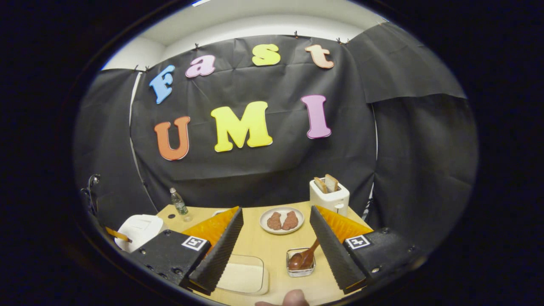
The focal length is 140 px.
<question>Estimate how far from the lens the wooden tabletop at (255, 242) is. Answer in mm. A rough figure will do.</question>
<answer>approximately 437 mm</answer>
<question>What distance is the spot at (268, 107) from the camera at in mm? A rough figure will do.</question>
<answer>approximately 786 mm</answer>
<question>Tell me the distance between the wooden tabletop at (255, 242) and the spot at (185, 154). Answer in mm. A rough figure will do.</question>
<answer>approximately 705 mm</answer>
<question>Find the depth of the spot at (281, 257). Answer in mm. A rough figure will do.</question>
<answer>approximately 344 mm</answer>
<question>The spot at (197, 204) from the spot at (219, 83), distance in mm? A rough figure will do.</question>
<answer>approximately 942 mm</answer>
